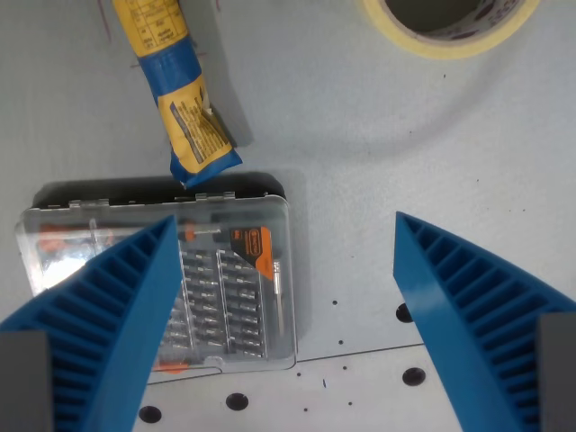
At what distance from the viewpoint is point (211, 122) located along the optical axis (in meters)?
0.317

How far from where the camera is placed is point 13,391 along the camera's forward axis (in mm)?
85

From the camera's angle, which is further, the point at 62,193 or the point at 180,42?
the point at 62,193

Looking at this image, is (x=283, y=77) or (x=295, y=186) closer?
(x=283, y=77)

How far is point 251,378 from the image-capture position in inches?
16.77

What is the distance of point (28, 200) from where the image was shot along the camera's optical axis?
1.175ft

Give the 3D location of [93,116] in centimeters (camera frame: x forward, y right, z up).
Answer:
(33.6, -12.1, 6.5)

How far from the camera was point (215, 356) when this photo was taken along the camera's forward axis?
0.387 metres

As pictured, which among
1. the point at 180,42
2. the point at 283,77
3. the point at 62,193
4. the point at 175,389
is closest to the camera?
the point at 180,42

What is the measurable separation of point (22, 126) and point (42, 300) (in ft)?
0.897

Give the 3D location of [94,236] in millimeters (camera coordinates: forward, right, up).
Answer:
(346, -125, -9)

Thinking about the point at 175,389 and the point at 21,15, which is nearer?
the point at 21,15

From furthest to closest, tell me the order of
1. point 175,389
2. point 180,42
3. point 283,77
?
point 175,389, point 283,77, point 180,42

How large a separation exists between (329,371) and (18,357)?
0.356 meters

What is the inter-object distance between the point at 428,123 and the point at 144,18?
0.583 feet

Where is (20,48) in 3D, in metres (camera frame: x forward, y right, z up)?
(0.318, -0.157, 0.101)

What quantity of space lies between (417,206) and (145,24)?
0.662 ft

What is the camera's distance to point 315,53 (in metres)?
0.323

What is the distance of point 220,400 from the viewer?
435 mm

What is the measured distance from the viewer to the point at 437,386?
0.432m

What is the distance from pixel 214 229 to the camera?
347mm

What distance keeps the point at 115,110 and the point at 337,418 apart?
29.2cm

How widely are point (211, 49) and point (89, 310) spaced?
244 millimetres
